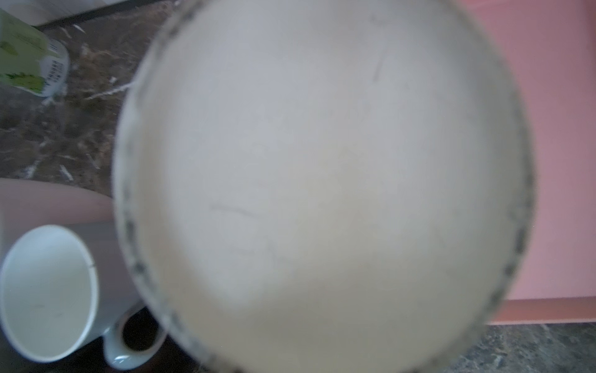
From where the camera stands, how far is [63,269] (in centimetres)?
16.8

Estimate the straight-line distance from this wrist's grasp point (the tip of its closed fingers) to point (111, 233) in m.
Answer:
0.153

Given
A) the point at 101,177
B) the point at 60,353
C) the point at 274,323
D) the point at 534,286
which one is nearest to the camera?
the point at 274,323

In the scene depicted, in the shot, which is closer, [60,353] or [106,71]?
[60,353]

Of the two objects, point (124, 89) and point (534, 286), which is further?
point (124, 89)

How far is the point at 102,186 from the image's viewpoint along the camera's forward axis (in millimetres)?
258

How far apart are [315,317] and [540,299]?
0.749 ft

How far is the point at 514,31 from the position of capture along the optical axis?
7.42 inches

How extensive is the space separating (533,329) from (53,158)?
55.0 centimetres

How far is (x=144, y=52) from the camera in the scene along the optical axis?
262mm

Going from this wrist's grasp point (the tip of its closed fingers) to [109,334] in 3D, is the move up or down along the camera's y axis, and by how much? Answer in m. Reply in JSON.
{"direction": "down", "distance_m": 0.045}

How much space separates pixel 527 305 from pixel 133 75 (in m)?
0.463

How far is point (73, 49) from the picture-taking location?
0.280m

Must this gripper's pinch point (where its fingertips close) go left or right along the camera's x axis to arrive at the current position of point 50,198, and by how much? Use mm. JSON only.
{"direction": "left", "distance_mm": 219}

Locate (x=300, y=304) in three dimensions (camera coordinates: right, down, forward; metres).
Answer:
(0.001, 0.036, 0.067)

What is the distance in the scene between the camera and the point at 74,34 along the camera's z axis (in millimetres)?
282

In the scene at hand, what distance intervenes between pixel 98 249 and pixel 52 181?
0.233 metres

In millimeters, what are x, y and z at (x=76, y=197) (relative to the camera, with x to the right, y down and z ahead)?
(-219, 13, 206)

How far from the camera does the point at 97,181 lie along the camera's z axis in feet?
0.853

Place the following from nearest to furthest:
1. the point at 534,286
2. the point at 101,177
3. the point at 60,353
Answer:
the point at 60,353 → the point at 534,286 → the point at 101,177

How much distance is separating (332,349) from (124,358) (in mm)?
164

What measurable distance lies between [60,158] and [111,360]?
269 millimetres

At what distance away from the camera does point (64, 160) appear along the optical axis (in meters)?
0.271

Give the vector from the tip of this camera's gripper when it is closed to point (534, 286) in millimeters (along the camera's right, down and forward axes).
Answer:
(200, 30, 80)

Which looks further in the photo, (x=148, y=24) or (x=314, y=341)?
(x=148, y=24)

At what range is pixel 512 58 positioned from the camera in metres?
0.187

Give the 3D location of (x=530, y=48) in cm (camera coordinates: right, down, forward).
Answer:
(20.8, -11.3, 18.5)
